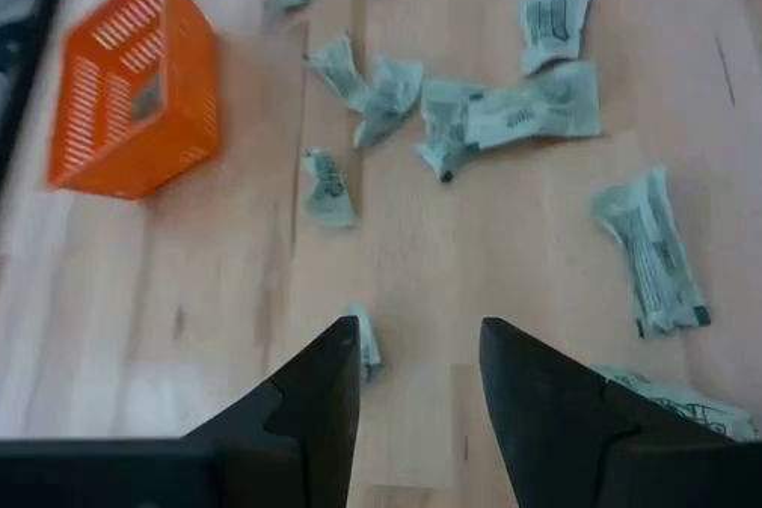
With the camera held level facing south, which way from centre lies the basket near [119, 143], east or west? East.
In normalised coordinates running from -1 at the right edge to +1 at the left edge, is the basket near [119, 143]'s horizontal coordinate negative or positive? Positive.
